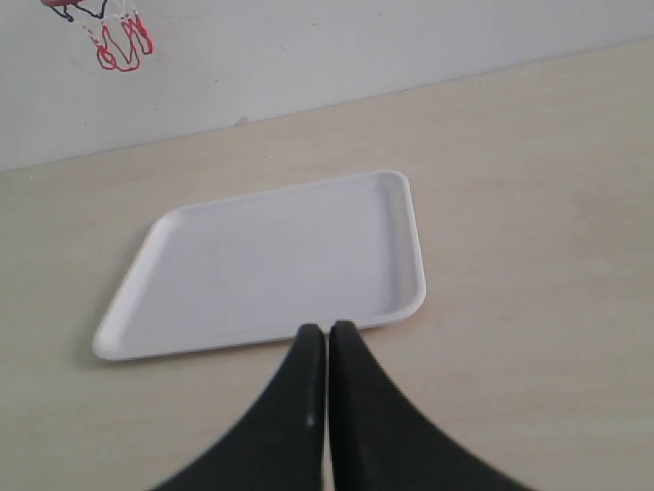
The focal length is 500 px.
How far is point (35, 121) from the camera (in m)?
0.722
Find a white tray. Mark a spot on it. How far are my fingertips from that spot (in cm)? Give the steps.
Where the fingertips would meet: at (332, 366), depth ≈ 12.0 cm
White tray: at (232, 271), depth ≈ 44.0 cm
Ahead = object depth − fingertip depth = 44.0 − 12.0 = 32.0 cm
Right of the fingertips ≈ -8.3 cm
Down from the fingertips ≈ 0.7 cm
Straight-line distance = √(ahead² + right² + down²) = √(32.0² + (-8.3)² + 0.7²) = 33.1 cm
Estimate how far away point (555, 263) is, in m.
0.359
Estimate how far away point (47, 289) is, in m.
0.490
